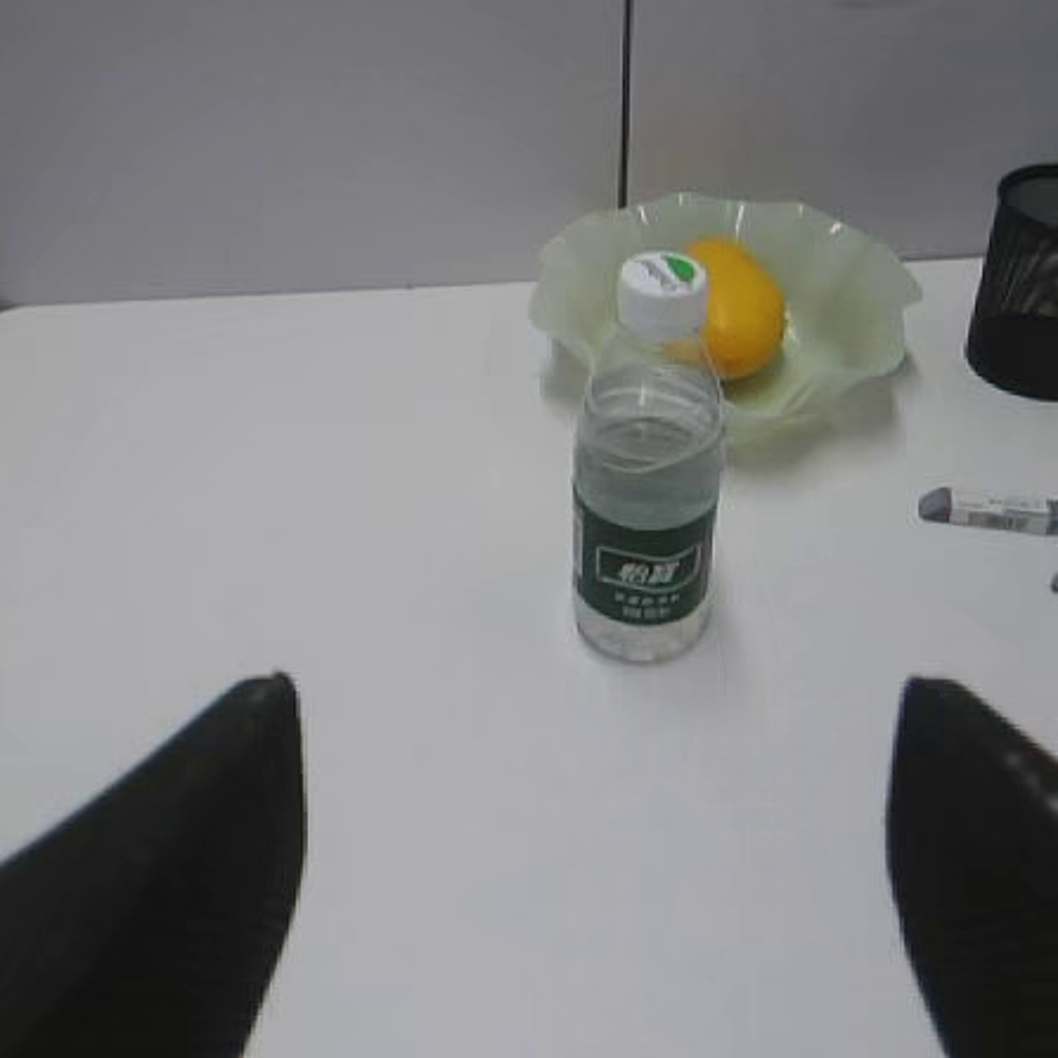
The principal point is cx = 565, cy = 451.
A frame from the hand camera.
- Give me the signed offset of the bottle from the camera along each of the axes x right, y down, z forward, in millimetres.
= (32, -15, 429)
